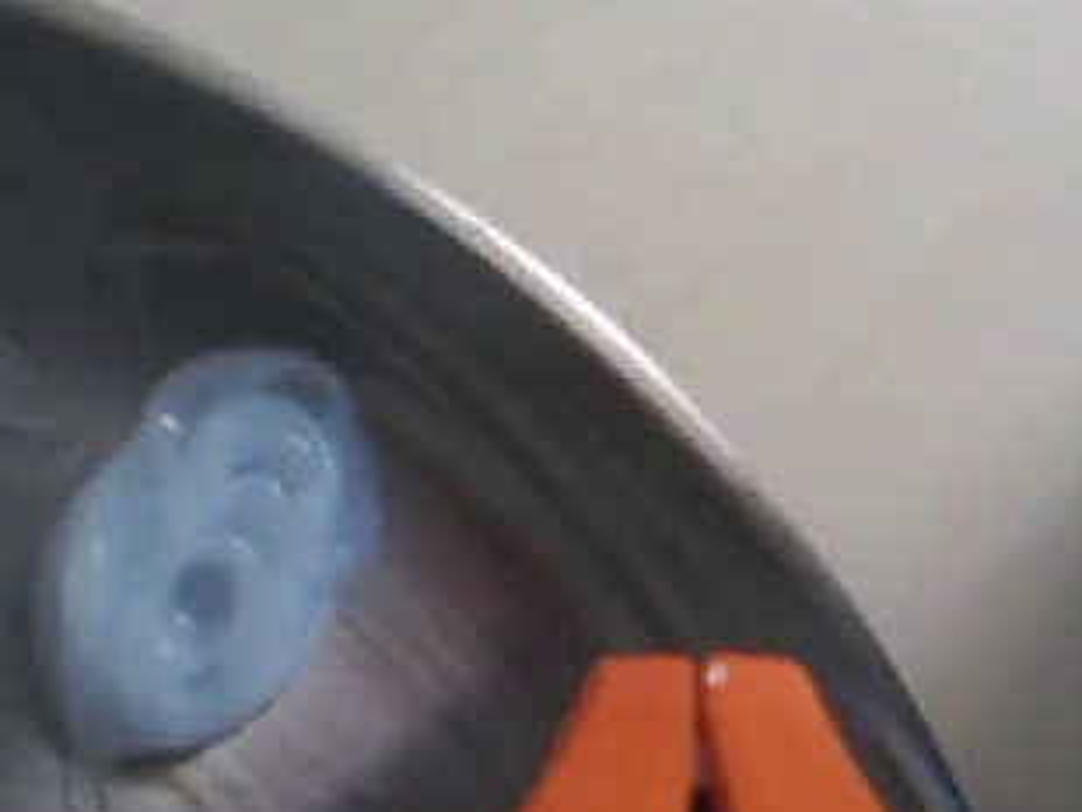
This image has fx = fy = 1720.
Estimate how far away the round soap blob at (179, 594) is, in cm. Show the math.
Real size: about 3.7 cm
Edges: (70, 740), (341, 378)
Size in the image = sqrt((341 - 70)^2 + (740 - 378)^2) = 452 px
Distance from the camera = focal length * real size / size in the image = 1720 * 3.7 / 452 = 14.1 cm
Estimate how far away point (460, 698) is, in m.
0.154
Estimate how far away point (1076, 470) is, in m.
0.184
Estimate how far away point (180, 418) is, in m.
0.147
